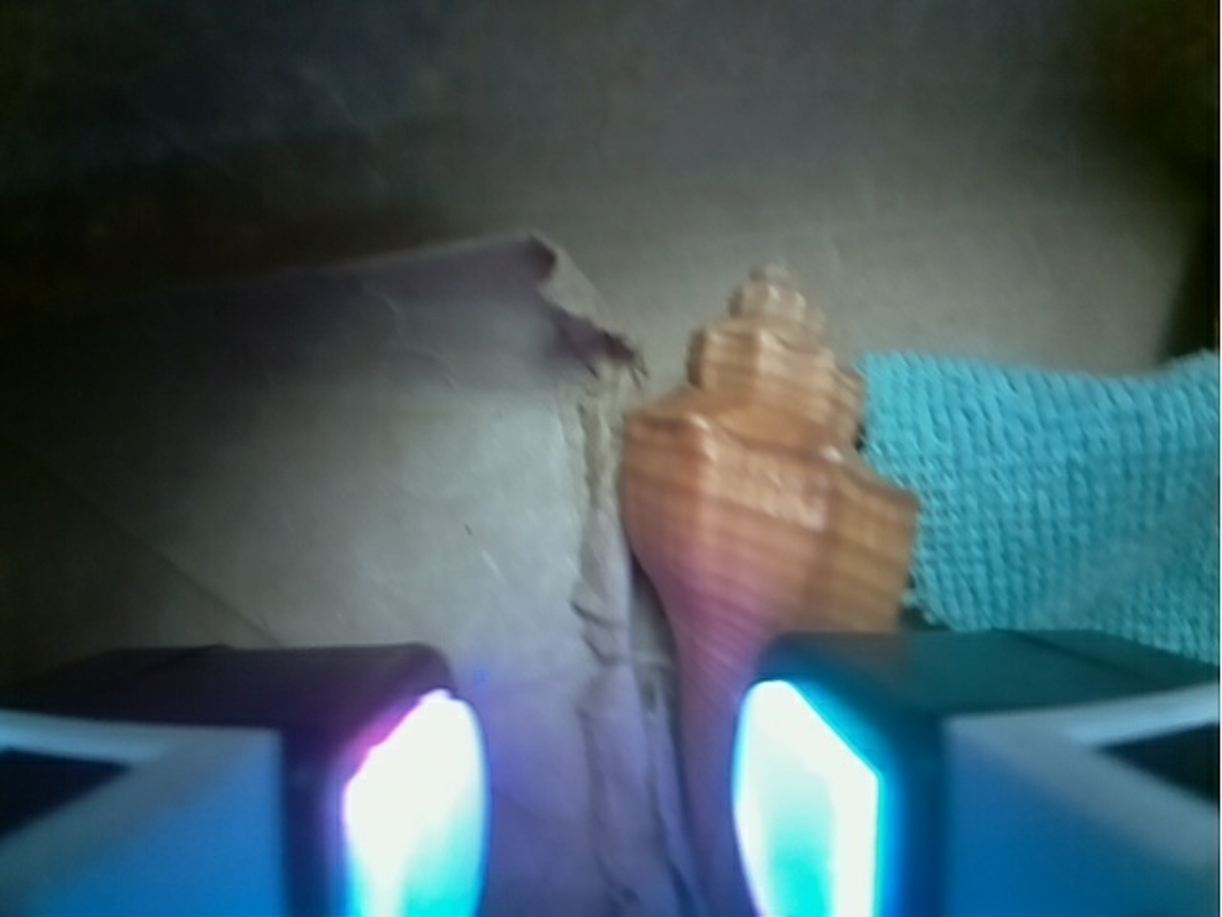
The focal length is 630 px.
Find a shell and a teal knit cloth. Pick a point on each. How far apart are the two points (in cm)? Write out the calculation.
Shell: at (766, 533), depth ≈ 6.7 cm
Teal knit cloth: at (1066, 486), depth ≈ 6.7 cm
Difference across the image ≈ 3.5 cm
Depth difference = 6.7 − 6.7 = 0.0 cm
Straight-line distance = √(difference across the image² + depth difference²) = √(3.5² + 0.0²) = 3.5 cm
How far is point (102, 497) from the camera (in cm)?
7.4
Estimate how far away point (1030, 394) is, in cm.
7.1
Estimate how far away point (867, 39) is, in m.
0.093
